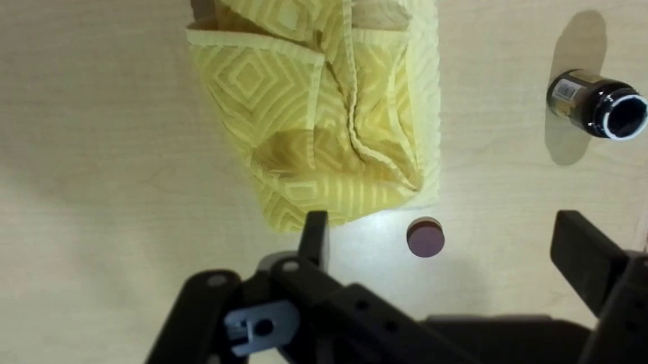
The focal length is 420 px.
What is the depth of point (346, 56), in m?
0.329
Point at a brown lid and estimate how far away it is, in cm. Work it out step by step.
Location: (426, 238)
Endpoints: (418, 218), (431, 256)
Size in pixels = sqrt((431 - 418)^2 + (256 - 218)^2) = 40 px
Actual size ≈ 4.6 cm
Distance from the camera = focal length * actual size / size in pixels = 420 * 4.6 / 40 = 48.3 cm
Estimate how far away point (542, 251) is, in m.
0.468
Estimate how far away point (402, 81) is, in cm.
34.5
